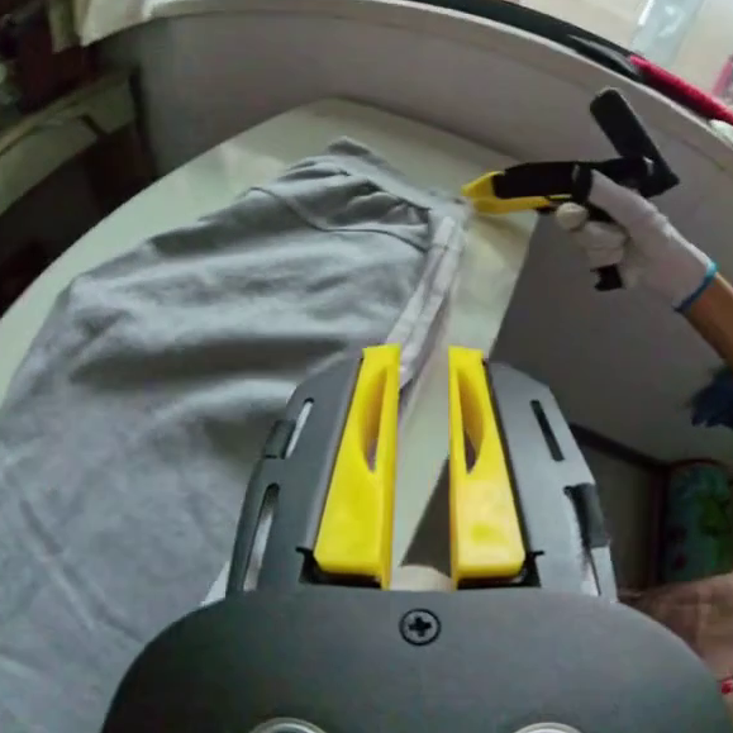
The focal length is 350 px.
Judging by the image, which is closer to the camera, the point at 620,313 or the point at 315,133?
the point at 315,133

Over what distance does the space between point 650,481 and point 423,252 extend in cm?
142.7

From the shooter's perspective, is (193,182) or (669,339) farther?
(669,339)

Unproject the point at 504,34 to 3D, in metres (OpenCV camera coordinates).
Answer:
(0.175, -0.482, 0.346)

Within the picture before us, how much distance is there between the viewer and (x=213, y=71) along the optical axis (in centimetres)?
60.4

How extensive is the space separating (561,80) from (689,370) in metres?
0.758

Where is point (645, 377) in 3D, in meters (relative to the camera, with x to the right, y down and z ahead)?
(0.735, 0.039, 0.753)

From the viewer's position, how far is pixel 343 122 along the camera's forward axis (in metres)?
0.498

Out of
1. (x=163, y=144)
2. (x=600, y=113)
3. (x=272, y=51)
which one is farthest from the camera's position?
(x=163, y=144)

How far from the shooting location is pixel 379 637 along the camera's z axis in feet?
0.150

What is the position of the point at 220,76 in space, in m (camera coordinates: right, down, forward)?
(-0.360, -0.631, 0.607)

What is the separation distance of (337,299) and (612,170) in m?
0.263

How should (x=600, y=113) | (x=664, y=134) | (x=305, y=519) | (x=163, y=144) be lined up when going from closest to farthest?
(x=305, y=519) < (x=600, y=113) < (x=664, y=134) < (x=163, y=144)

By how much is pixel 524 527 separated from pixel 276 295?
262 millimetres

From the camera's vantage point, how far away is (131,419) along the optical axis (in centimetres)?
22.8

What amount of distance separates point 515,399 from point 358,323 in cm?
19.3

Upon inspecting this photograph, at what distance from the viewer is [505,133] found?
0.471 m

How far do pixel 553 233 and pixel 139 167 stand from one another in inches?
48.35

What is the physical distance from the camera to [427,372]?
0.892ft

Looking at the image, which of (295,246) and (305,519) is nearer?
(305,519)

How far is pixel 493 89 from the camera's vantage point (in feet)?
1.389

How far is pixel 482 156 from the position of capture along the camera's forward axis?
47.9 centimetres

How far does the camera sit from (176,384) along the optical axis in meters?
0.245
